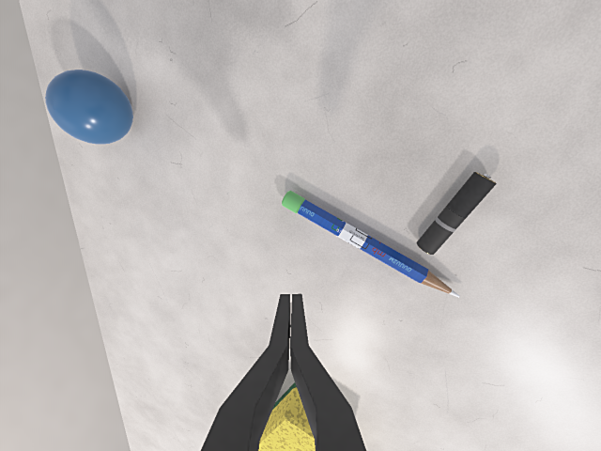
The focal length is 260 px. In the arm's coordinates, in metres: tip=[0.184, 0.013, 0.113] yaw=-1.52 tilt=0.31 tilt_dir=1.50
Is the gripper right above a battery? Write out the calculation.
Battery: at (455, 211)
Where the gripper would land: (324, 242)
Offset right in the picture ≈ 0.066 m
Offset up in the picture ≈ 0.030 m
Picture right, in the arm's axes = (cos(yaw), sin(yaw)) = (cos(-1.52), sin(-1.52)) = (0.051, -0.999)
Picture up, in the arm's axes = (-sin(yaw), cos(yaw)) = (0.999, 0.051)
Move = offset right × picture right + offset up × picture up = 0.066 × (0.051, -0.999) + 0.030 × (0.999, 0.051) = (0.033, -0.064) m
Target = tip + move = (0.184, 0.013) + (0.033, -0.064) = (0.217, -0.051) m
Length of the move = √(0.033² + (-0.064)²) = 0.072 m
Lined up (within 0.02 m)? 0.072 ≥ 0.02, so no
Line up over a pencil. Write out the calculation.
Pencil: at (363, 241)
Where the gripper would land: (324, 242)
Offset right in the picture ≈ 0.024 m
Offset up in the picture ≈ 0.008 m
Picture right, in the arm's axes = (cos(yaw), sin(yaw)) = (cos(-1.52), sin(-1.52)) = (0.051, -0.999)
Picture up, in the arm's axes = (-sin(yaw), cos(yaw)) = (0.999, 0.051)
Move = offset right × picture right + offset up × picture up = 0.024 × (0.051, -0.999) + 0.008 × (0.999, 0.051) = (0.009, -0.024) m
Target = tip + move = (0.184, 0.013) + (0.009, -0.024) = (0.193, -0.011) m
Length of the move = √(0.009² + (-0.024)²) = 0.026 m
Already lined up (within 0.02 m)? 0.026 ≥ 0.02, so no
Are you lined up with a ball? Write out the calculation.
Ball: at (89, 106)
Where the gripper would land: (324, 242)
Offset right in the picture ≈ -0.121 m
Offset up in the picture ≈ 0.078 m
Picture right, in the arm's axes = (cos(yaw), sin(yaw)) = (cos(-1.52), sin(-1.52)) = (0.051, -0.999)
Picture up, in the arm's axes = (-sin(yaw), cos(yaw)) = (0.999, 0.051)
Move = offset right × picture right + offset up × picture up = -0.121 × (0.051, -0.999) + 0.078 × (0.999, 0.051) = (0.072, 0.125) m
Target = tip + move = (0.184, 0.013) + (0.072, 0.125) = (0.256, 0.138) m
Length of the move = √(0.072² + 0.125²) = 0.144 m
Lined up (within 0.02 m)? 0.144 ≥ 0.02, so no
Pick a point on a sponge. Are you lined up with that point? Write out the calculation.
Sponge: at (287, 426)
Where the gripper would land: (324, 242)
Offset right in the picture ≈ -0.016 m
Offset up in the picture ≈ -0.140 m
Picture right, in the arm's axes = (cos(yaw), sin(yaw)) = (cos(-1.52), sin(-1.52)) = (0.051, -0.999)
Picture up, in the arm's axes = (-sin(yaw), cos(yaw)) = (0.999, 0.051)
Move = offset right × picture right + offset up × picture up = -0.016 × (0.051, -0.999) + (-0.140) × (0.999, 0.051) = (-0.141, 0.009) m
Target = tip + move = (0.184, 0.013) + (-0.141, 0.009) = (0.043, 0.022) m
Length of the move = √((-0.141)² + 0.009²) = 0.141 m
Lined up (within 0.02 m)? 0.141 ≥ 0.02, so no
